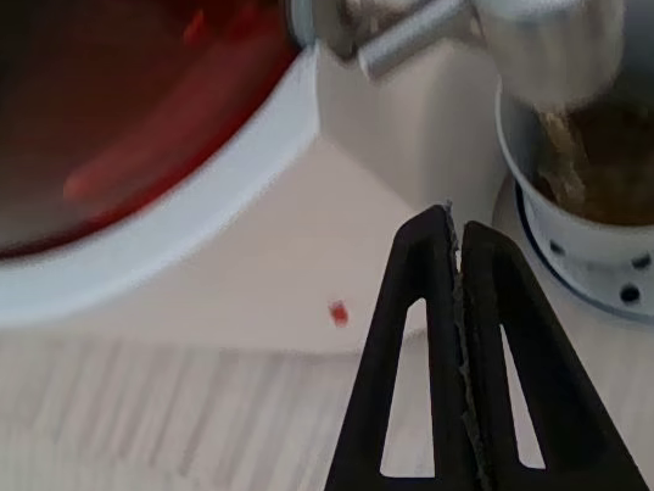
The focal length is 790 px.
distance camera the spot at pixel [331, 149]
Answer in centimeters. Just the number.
16.7
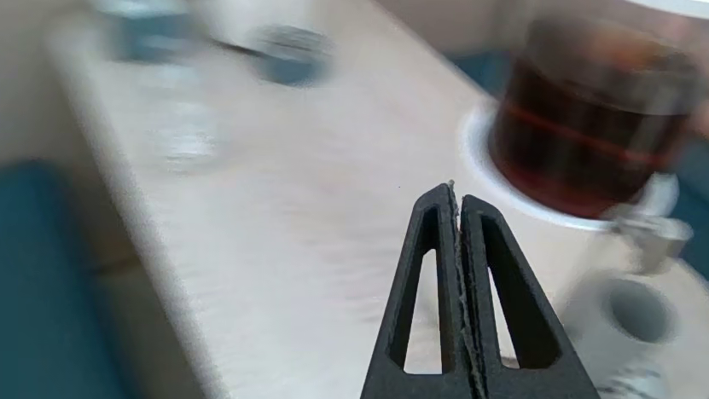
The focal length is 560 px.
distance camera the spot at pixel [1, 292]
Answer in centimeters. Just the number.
104.0
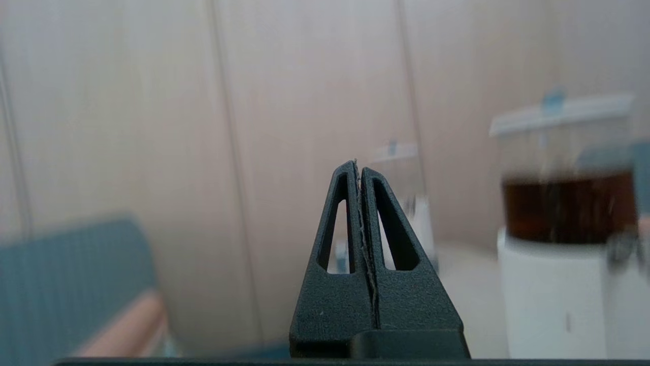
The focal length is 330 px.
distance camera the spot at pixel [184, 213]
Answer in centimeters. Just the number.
146.4
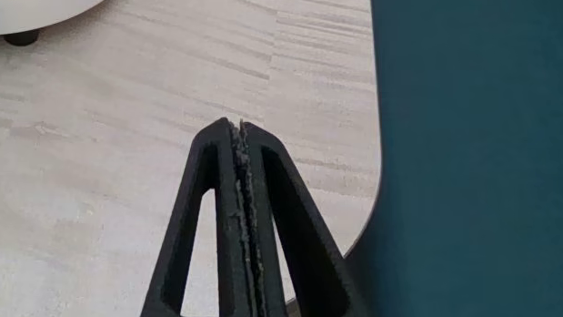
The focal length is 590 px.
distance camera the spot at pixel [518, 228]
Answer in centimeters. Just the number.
72.2
